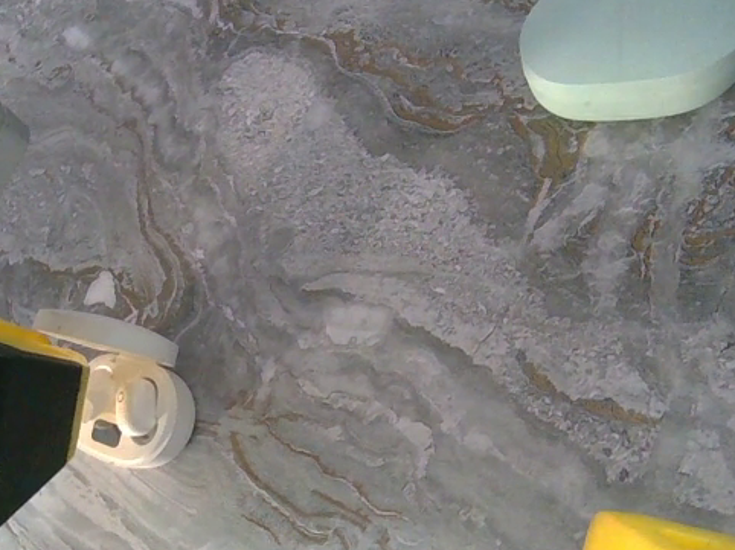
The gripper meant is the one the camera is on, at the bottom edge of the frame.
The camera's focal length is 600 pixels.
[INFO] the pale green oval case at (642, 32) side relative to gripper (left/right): right
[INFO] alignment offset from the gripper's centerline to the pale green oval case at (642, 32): 9.6cm right, 7.4cm up
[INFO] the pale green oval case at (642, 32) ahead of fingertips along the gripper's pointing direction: 10.8cm
